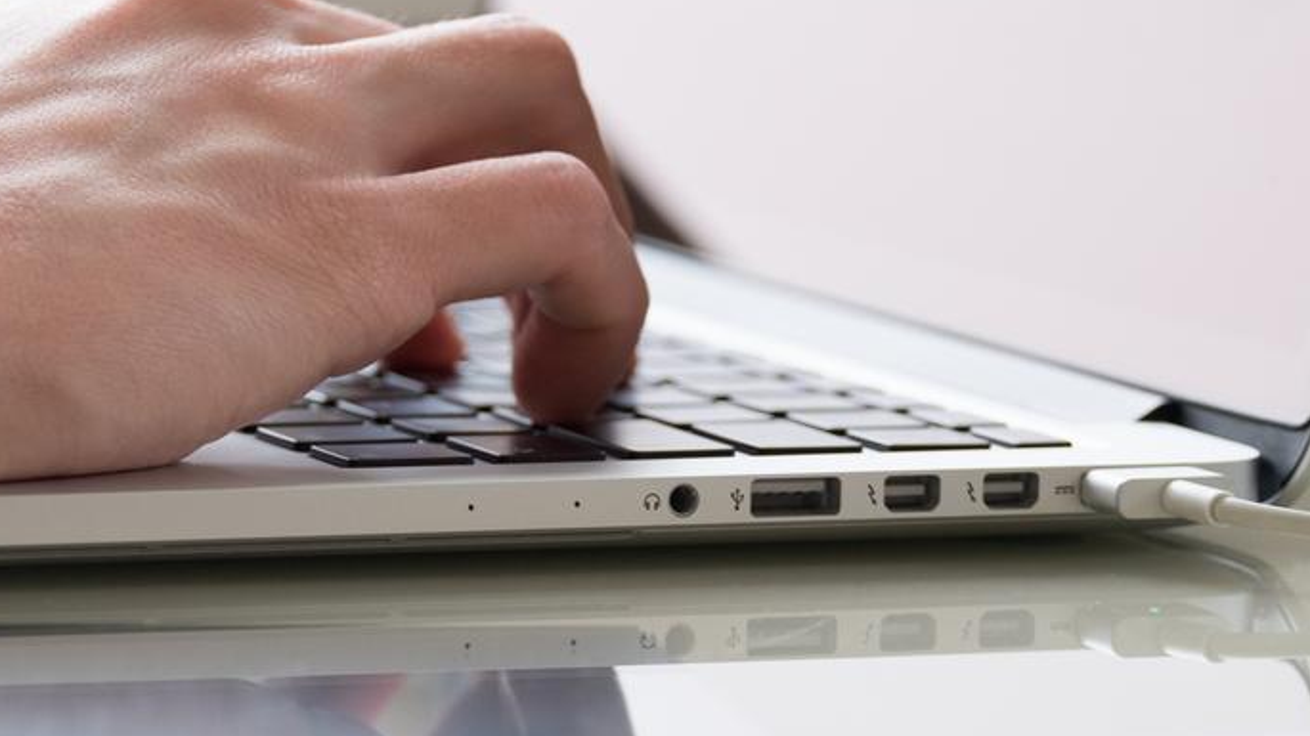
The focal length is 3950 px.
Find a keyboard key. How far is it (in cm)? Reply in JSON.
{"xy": [775, 436], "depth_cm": 55.3}
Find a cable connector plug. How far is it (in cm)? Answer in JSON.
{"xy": [1146, 490], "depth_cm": 54.6}
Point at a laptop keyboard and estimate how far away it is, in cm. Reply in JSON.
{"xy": [632, 419], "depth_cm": 57.7}
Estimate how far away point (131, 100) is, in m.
0.554
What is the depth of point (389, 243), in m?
0.557
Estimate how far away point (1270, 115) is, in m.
0.612
